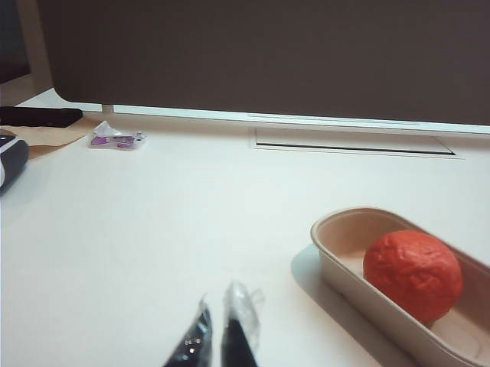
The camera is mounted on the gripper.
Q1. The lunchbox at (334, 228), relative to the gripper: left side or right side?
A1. Right.

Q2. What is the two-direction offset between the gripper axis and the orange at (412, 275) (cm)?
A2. Right 12.8 centimetres, down 10.6 centimetres.

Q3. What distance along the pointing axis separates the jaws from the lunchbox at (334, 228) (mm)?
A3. Around 223 millimetres.

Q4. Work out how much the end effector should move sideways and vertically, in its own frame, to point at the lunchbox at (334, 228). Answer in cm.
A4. Right 9.1 centimetres, down 13.1 centimetres.

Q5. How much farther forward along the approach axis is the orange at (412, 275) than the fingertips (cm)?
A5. Around 13.1 centimetres.

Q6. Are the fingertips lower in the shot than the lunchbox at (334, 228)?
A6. Yes.

